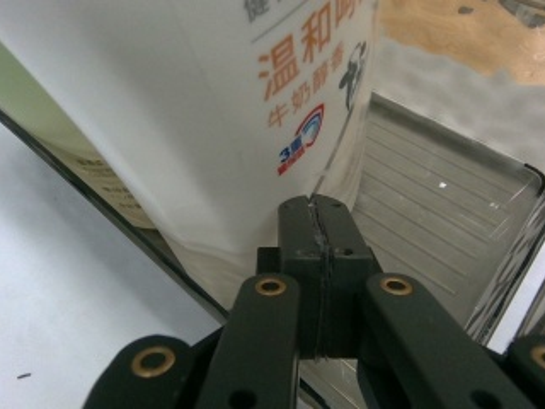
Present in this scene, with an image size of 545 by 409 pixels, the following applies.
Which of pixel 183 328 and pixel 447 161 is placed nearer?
pixel 183 328

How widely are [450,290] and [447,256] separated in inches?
0.62

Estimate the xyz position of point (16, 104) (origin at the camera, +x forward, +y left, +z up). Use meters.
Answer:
(0.111, 0.077, 0.030)

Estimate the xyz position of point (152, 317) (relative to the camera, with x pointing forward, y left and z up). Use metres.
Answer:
(0.168, 0.054, -0.051)

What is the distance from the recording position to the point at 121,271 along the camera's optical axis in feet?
0.593

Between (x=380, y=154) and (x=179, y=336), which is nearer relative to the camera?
(x=179, y=336)

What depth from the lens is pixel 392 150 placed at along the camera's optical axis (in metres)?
0.195

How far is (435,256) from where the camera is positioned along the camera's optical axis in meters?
0.166

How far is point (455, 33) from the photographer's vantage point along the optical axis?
0.158 meters

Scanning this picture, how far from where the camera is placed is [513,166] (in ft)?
0.594

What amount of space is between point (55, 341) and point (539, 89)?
237 mm

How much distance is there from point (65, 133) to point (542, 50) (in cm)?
17.5

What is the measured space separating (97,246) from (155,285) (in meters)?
0.040

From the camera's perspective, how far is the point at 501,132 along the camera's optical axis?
17.7 centimetres

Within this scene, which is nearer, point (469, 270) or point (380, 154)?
point (469, 270)

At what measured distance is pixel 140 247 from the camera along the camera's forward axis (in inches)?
7.27

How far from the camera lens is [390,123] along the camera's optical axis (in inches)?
8.02

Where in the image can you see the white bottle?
(198, 111)
